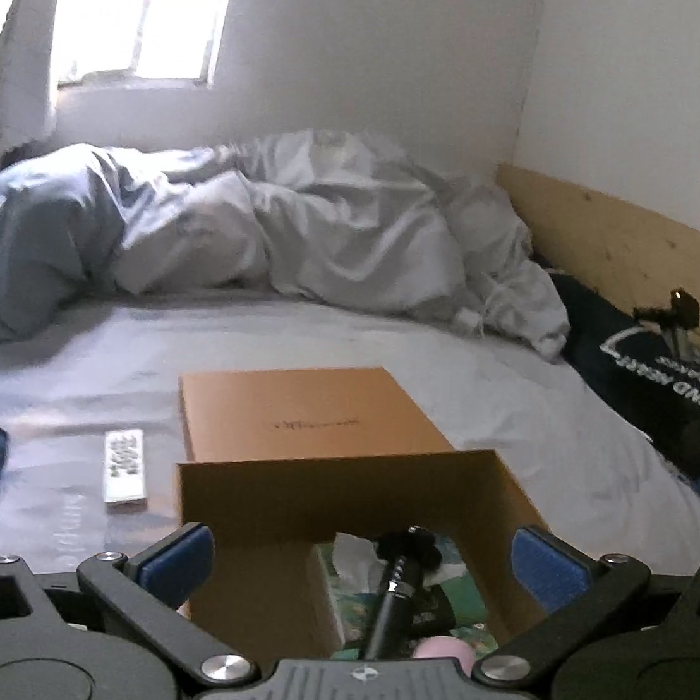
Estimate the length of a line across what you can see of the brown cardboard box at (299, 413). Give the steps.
Actual span ~ 28.4 cm
Edges: (183, 418), (420, 409)
Apparent span = sqrt((420 - 183)**2 + (418 - 409)**2) = 237 px
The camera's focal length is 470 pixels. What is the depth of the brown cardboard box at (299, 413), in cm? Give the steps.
Depth = focal length * actual span / apparent span = 470 * 28.4 / 237 = 56.3 cm
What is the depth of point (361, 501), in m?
0.402
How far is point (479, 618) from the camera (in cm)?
34.4
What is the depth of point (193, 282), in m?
0.855
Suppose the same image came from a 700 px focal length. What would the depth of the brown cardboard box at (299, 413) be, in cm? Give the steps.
Depth = focal length * actual span / apparent span = 700 * 28.4 / 237 = 83.9 cm
